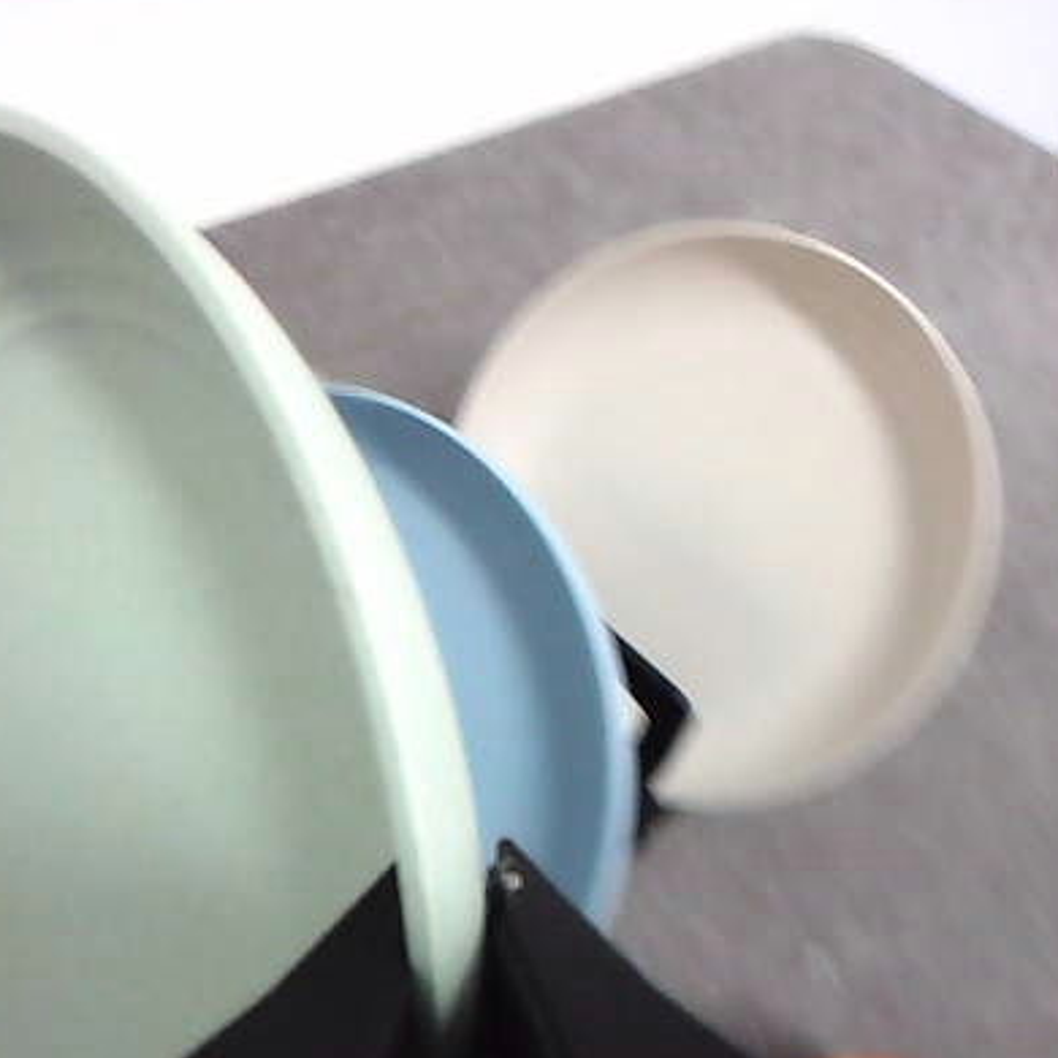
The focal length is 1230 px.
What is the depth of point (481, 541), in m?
0.313
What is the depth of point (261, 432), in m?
0.153
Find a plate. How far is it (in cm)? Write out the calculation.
Pixel: (747, 429)
Opposite edges: (626, 239), (897, 740)
Size in the image = sqrt((897 - 626)**2 + (740 - 239)**2) = 570 px
Physical size ~ 19.5 cm
Distance = focal length * physical size / size in the image = 1230 * 19.5 / 570 = 42.1 cm
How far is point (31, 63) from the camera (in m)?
0.532
